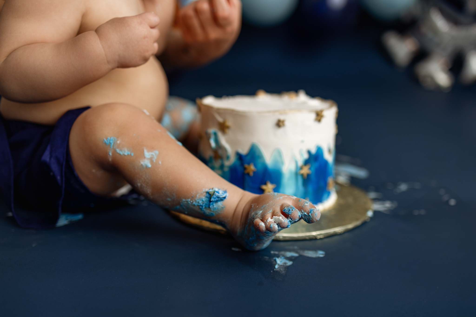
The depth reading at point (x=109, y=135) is 26.5 in.
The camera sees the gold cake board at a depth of 28.5 in.
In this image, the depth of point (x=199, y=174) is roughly 26.4 in.
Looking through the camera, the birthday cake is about 29.2 in away.
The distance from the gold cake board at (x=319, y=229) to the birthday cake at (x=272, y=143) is 4.3 in.
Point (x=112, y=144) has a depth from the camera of 26.4 in.
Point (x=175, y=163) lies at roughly 26.3 in from the camera.
